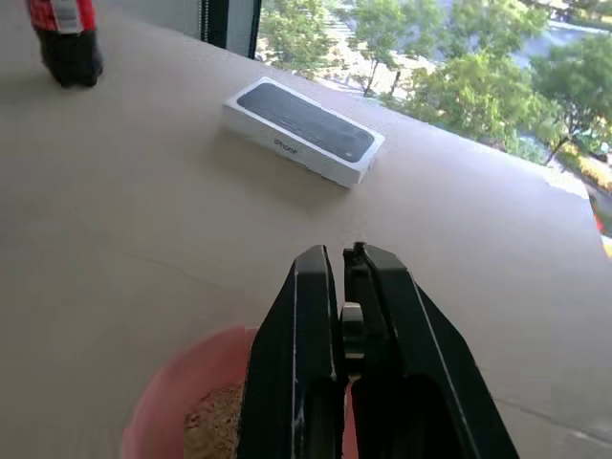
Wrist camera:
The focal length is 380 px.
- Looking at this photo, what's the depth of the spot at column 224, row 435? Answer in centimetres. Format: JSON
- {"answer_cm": 23.2}
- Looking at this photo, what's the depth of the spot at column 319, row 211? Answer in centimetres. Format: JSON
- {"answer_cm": 39.7}
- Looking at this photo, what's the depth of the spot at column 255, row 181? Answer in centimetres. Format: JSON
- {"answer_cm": 40.8}
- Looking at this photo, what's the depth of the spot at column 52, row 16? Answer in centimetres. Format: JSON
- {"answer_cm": 36.7}
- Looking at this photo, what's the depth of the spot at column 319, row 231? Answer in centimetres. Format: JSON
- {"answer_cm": 37.9}
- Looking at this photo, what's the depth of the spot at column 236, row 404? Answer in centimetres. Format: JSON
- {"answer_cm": 24.7}
